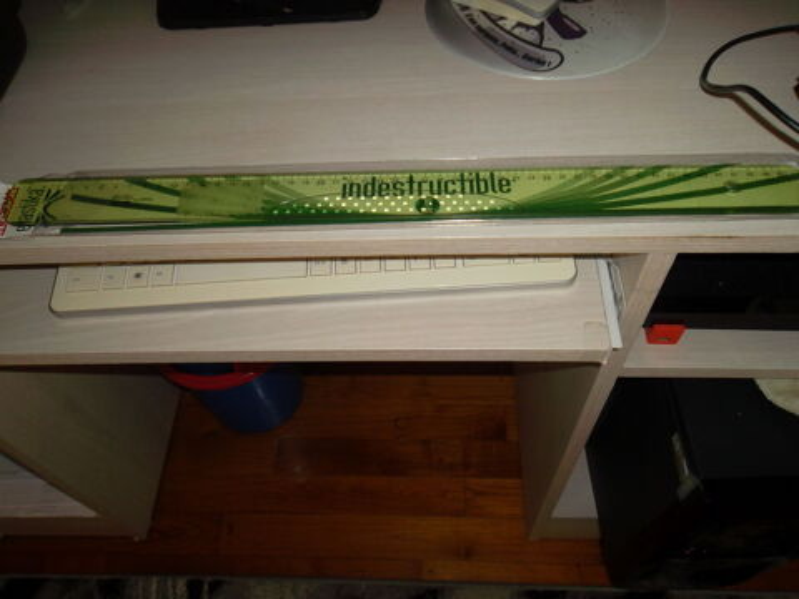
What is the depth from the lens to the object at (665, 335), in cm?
52.4
